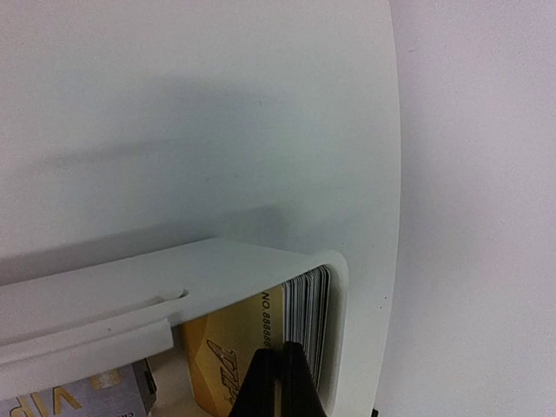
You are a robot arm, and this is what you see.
**Question:** After img = np.flipud(img), which side of the pale card at (78, 402) is the gold card at (228, 347) on, left or right?
**Answer:** Right

**Question:** If this photo were printed on thin paper and held up to a light, would the gold card at (228, 347) look to the left or right of the pale card at (78, 402) when seen from the back?
**Answer:** Left

